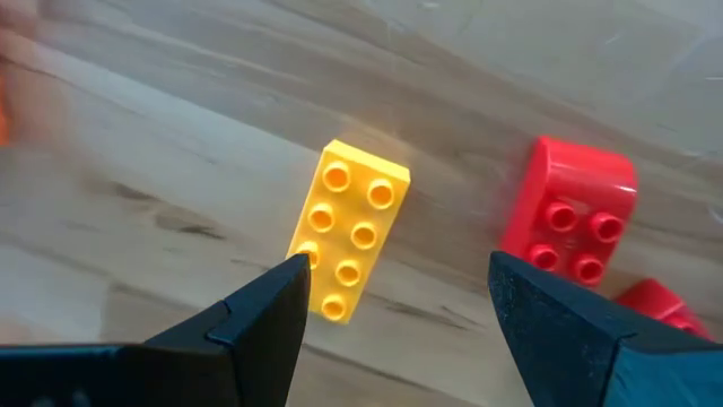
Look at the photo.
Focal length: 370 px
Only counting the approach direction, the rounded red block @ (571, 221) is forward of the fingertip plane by 1.8 cm.
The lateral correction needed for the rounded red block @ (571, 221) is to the right.
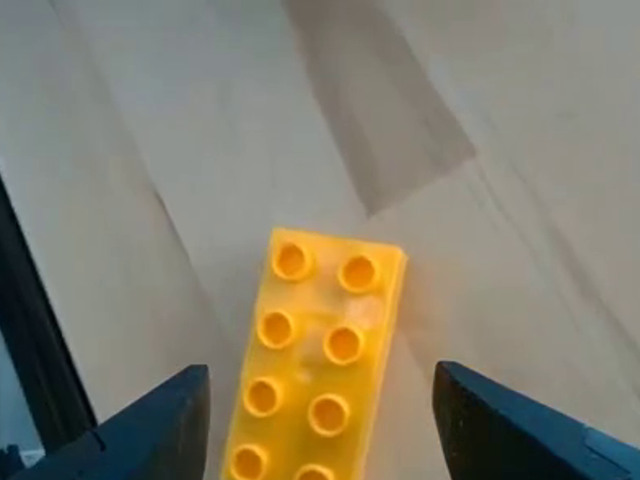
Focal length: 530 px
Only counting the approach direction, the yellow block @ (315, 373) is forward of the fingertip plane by 0.9 cm.
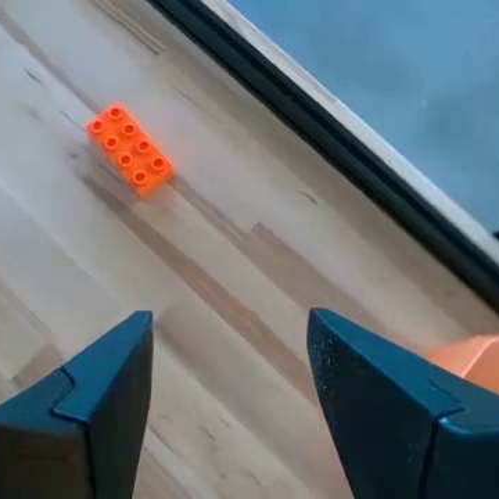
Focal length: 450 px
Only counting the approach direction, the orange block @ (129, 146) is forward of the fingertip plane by 22.7 cm.
